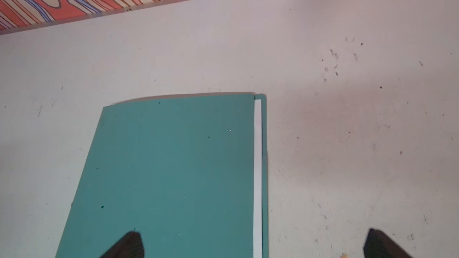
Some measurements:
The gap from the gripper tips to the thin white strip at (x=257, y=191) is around 0.178 m.
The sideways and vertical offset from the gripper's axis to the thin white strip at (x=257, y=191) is 0.011 m to the right and 0.110 m down.
